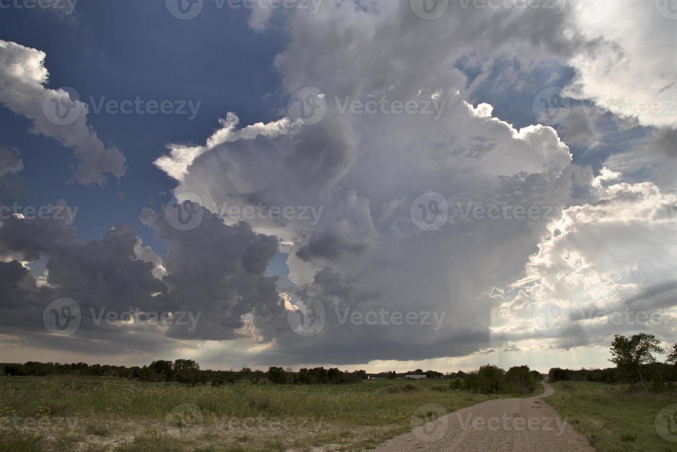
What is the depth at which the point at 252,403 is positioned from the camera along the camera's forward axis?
27469 mm

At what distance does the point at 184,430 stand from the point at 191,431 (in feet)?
1.68

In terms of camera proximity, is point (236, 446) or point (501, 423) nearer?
point (236, 446)

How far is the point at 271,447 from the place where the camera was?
1481 cm

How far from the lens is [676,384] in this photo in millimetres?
42688

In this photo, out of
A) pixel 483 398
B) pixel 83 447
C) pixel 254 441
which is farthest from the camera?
pixel 483 398

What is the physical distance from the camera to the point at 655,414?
89.9 feet

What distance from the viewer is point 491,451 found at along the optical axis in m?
14.6

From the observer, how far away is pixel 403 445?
15.7 m

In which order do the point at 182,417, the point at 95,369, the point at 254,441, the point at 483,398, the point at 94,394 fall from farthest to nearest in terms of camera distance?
the point at 95,369, the point at 483,398, the point at 94,394, the point at 182,417, the point at 254,441

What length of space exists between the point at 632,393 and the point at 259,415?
45.3m

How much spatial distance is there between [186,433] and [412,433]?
11.3 m

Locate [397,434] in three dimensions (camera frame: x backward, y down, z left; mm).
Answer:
(-18781, 10668, -3006)

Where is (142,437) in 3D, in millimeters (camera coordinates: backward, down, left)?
(-14391, 8300, 7668)

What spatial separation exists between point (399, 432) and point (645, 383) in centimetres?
4277

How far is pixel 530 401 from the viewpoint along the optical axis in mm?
52531

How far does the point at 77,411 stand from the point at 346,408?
17.9m

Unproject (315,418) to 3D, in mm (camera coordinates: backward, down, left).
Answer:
(-25391, 13306, 1609)

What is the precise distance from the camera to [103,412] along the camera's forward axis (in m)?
21.8

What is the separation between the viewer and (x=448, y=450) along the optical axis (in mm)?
14508

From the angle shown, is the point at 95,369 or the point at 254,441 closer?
the point at 254,441

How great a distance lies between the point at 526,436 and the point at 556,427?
603cm

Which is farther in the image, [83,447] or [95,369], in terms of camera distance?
[95,369]
